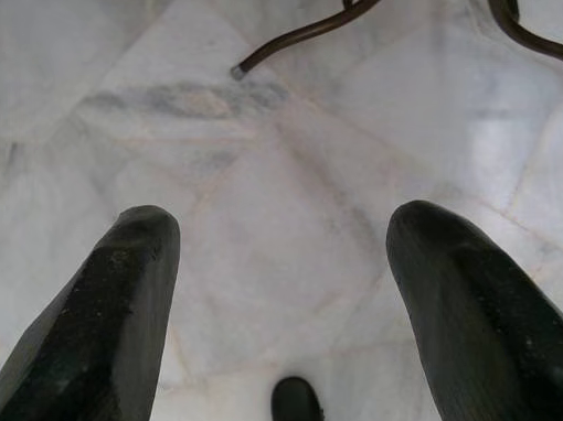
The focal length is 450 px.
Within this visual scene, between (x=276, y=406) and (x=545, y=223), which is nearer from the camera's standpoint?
(x=276, y=406)

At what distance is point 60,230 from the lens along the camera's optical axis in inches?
29.20

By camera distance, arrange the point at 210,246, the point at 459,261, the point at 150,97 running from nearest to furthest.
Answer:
1. the point at 459,261
2. the point at 210,246
3. the point at 150,97

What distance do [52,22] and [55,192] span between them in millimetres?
365

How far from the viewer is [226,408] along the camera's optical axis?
644 mm

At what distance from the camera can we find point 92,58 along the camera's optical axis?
0.84m

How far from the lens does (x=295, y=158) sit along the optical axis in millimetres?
756

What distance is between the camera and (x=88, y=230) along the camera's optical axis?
2.420 ft

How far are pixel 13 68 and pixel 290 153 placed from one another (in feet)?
1.88

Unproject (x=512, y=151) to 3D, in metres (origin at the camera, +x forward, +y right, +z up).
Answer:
(0.755, 0.377, 0.097)

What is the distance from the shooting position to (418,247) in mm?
91

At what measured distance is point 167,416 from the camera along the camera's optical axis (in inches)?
25.33

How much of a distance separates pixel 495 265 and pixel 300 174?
0.68 metres

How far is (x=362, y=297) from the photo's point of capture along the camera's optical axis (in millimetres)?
683

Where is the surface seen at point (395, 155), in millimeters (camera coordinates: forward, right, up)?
(754, 187, 90)

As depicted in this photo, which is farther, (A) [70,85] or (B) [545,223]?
(A) [70,85]

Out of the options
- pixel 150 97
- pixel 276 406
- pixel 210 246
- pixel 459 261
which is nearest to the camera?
pixel 459 261

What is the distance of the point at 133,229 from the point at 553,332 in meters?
0.07

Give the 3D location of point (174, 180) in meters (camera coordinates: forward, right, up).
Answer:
(0.755, -0.182, 0.051)

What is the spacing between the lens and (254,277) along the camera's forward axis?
697 mm

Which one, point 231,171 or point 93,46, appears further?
point 93,46

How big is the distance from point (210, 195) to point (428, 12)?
538mm

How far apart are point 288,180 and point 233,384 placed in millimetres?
326
